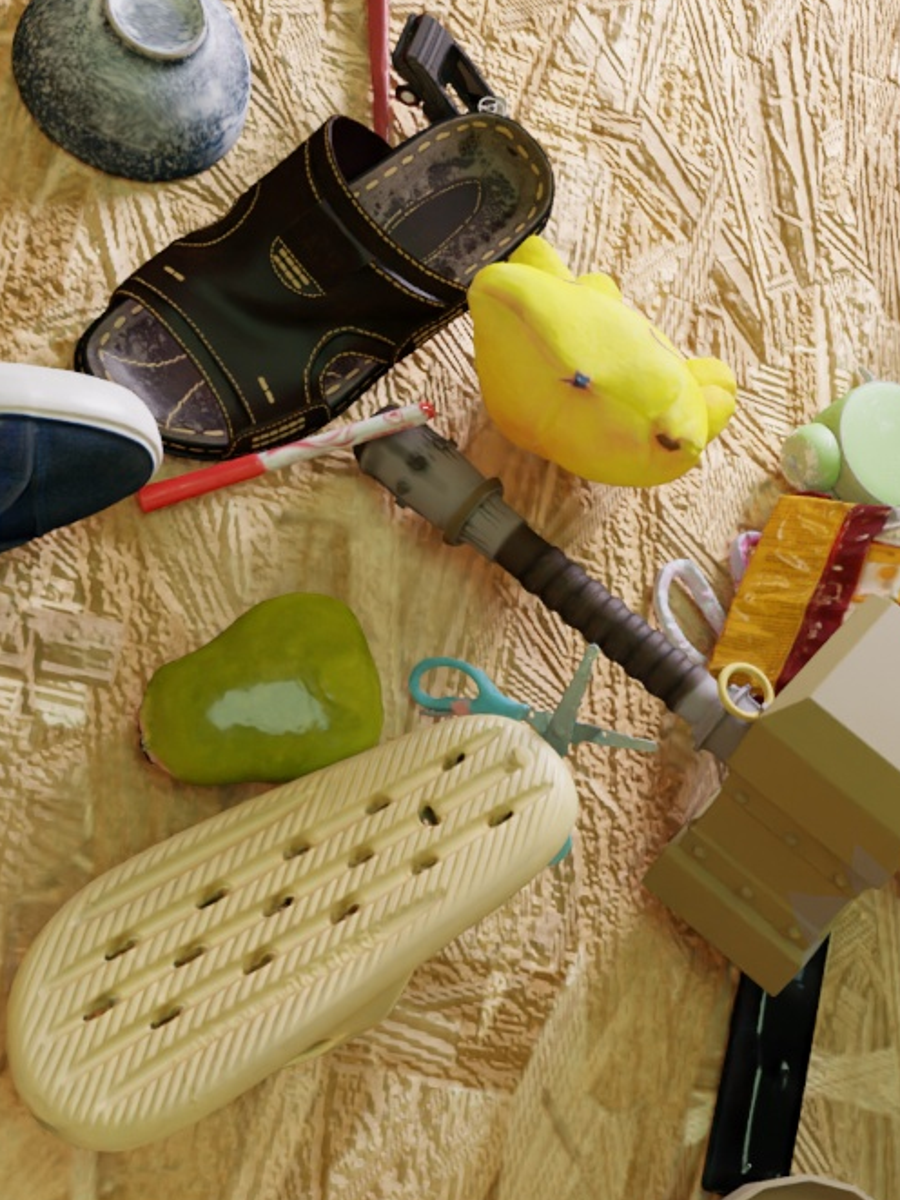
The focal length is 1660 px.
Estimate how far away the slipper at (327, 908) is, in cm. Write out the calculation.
Edges: (13, 1077), (572, 767)
Physical span parallel to the image plane ≈ 27.4 cm
Span in the image = √((572 - 13)² + (1077 - 767)²) = 639 px
Distance from the camera = focal length × physical span / span in the image = 1660 × 27.4 / 639 = 71.2 cm
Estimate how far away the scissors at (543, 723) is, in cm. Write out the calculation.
Edges: (408, 675), (657, 747)
Physical span parallel to the image plane ≈ 12.1 cm
Span in the image = √((657 - 408)² + (747 - 675)²) = 259 px
Distance from the camera = focal length × physical span / span in the image = 1660 × 12.1 / 259 = 77.6 cm
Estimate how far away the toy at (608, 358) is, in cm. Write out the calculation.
Edges: (469, 288), (700, 463)
Physical span parallel to the image plane ≈ 14.0 cm
Span in the image = √((700 - 469)² + (463 - 288)²) = 290 px
Distance from the camera = focal length × physical span / span in the image = 1660 × 14.0 / 290 = 80.1 cm
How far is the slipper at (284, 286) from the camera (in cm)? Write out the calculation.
Edges: (153, 417), (524, 128)
Physical span parallel to the image plane ≈ 22.4 cm
Span in the image = √((524 - 153)² + (417 - 128)²) = 470 px
Distance from the camera = focal length × physical span / span in the image = 1660 × 22.4 / 470 = 79.1 cm
